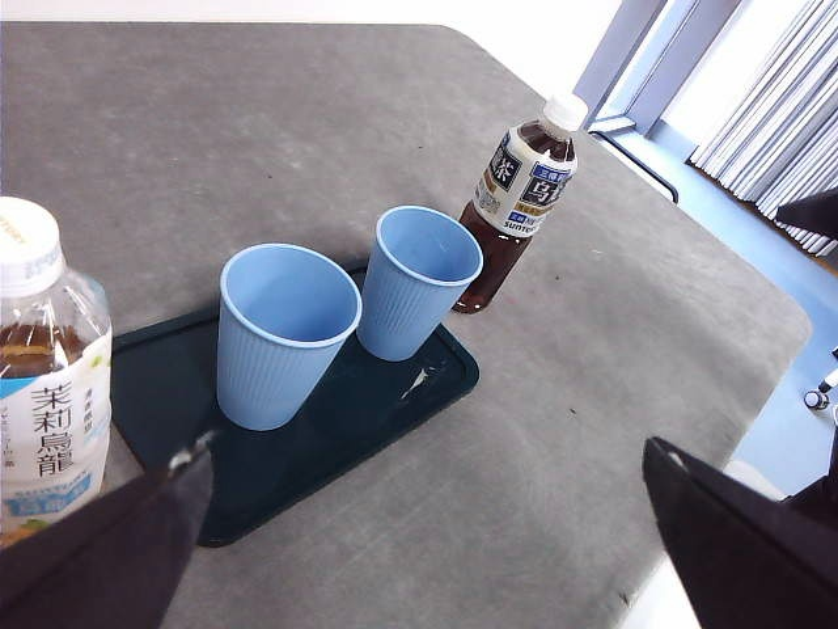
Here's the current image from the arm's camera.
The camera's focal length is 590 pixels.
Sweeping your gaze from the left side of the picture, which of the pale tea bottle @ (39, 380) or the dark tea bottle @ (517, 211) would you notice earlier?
the pale tea bottle
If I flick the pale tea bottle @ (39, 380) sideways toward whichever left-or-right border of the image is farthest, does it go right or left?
right
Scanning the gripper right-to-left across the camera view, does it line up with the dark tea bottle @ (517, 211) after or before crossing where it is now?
before
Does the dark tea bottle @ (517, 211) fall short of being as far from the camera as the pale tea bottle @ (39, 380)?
no
